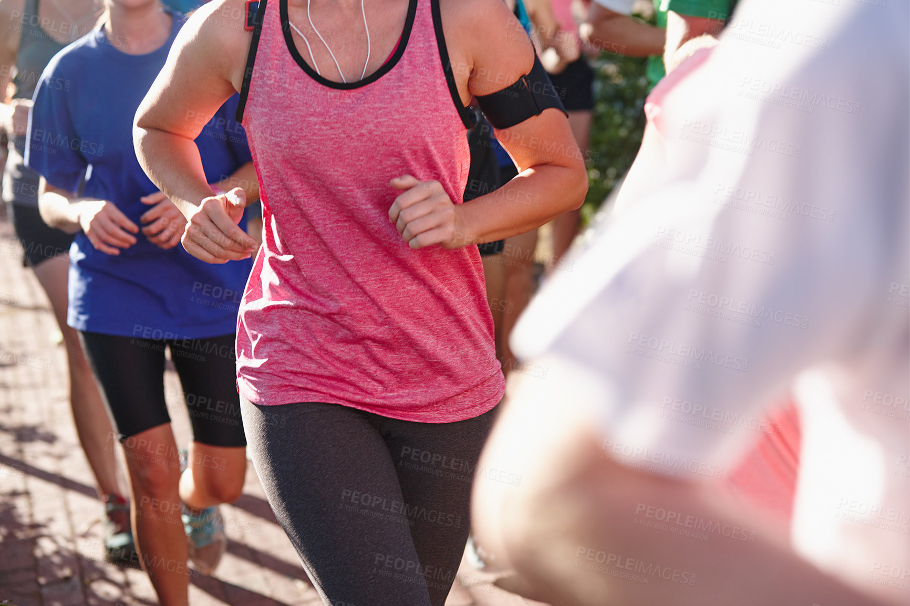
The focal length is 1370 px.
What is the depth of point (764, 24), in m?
1.398
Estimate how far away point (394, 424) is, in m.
2.136
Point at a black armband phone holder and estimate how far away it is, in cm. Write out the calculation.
Pixel: (521, 99)
Endpoints: (484, 115), (552, 85)
Span in pixels = √((552 - 484)² + (115 - 85)²) = 74 px
Actual span ≈ 11.6 cm
Distance = focal length × actual span / span in pixels = 1370 × 11.6 / 74 = 214.8 cm
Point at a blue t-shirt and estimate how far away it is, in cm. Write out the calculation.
Pixel: (115, 177)
Endpoints: (80, 40), (176, 337)
Span in pixels = √((176 - 80)² + (337 - 40)²) = 312 px
Actual span ≈ 61.3 cm
Distance = focal length × actual span / span in pixels = 1370 × 61.3 / 312 = 269.2 cm
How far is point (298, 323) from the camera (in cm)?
212.4
